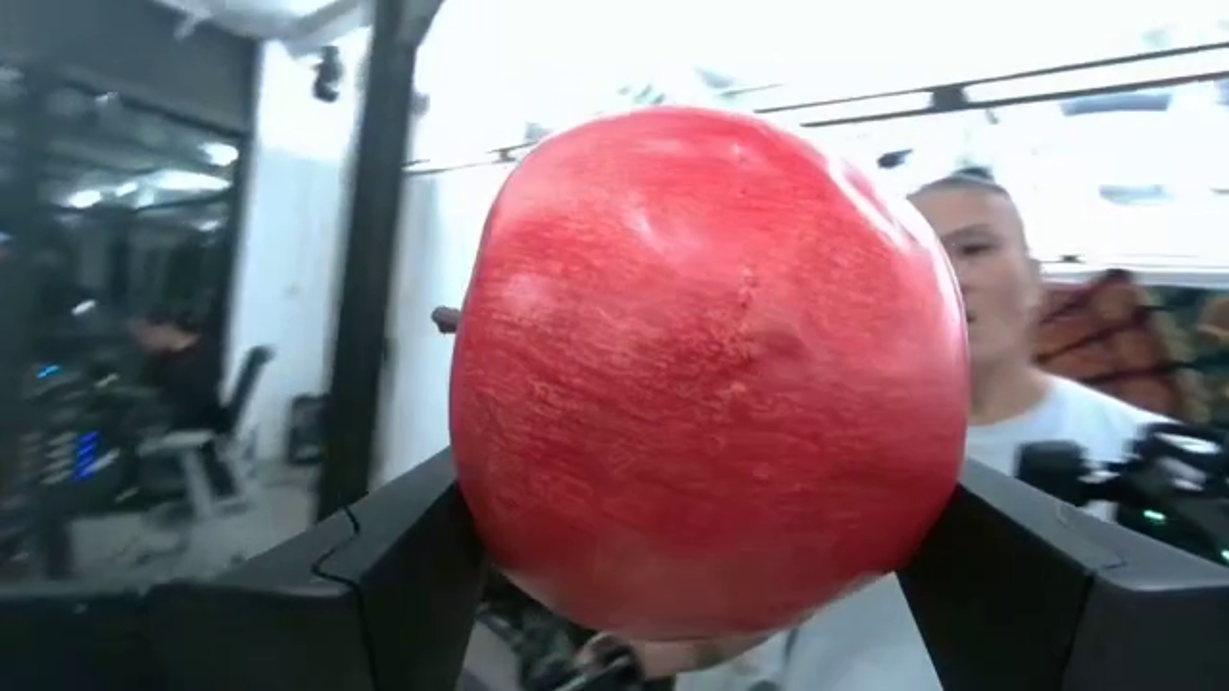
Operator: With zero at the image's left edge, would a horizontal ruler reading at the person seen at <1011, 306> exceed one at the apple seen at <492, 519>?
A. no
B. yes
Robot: B
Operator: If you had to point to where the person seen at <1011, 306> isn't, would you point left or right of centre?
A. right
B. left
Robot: B
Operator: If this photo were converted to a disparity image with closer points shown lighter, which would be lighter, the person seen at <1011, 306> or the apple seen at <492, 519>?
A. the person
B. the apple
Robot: B
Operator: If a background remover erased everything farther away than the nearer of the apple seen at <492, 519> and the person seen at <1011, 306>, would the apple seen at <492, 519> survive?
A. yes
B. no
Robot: A
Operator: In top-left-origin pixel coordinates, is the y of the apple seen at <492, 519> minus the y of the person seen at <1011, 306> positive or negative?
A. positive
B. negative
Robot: A
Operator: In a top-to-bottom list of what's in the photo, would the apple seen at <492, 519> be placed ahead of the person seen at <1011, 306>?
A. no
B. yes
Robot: A
